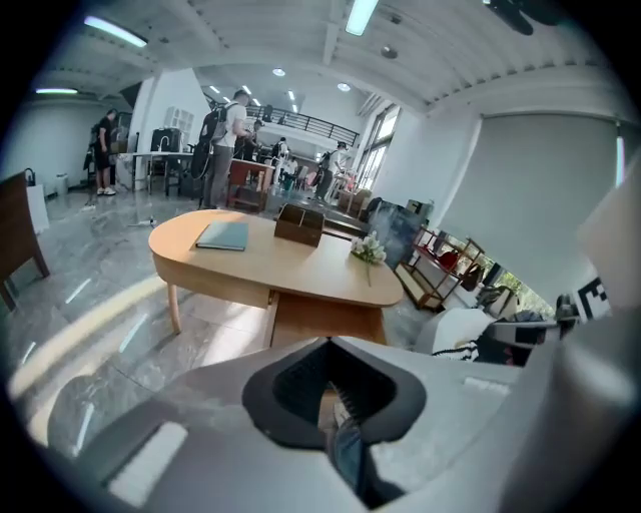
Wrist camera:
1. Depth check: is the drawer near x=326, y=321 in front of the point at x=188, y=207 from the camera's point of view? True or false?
True
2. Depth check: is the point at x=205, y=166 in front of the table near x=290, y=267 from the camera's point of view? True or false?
False
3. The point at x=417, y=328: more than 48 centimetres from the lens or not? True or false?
True
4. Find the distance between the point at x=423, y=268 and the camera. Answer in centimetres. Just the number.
167.8
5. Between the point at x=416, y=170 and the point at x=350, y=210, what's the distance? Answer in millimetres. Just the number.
1725
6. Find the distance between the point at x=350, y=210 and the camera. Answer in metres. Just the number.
3.491
